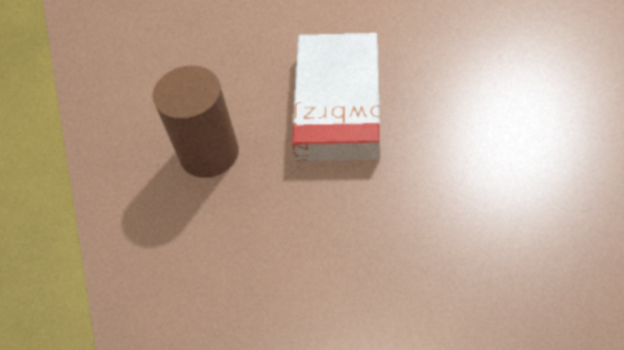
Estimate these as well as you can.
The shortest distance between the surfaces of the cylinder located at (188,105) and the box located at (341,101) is 2.9 cm.
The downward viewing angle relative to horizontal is 57 deg.
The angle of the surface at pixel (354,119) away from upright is 90 deg.
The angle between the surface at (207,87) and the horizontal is 0 deg.
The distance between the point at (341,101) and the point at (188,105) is 8.0 cm.
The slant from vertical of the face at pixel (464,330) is 90 deg.
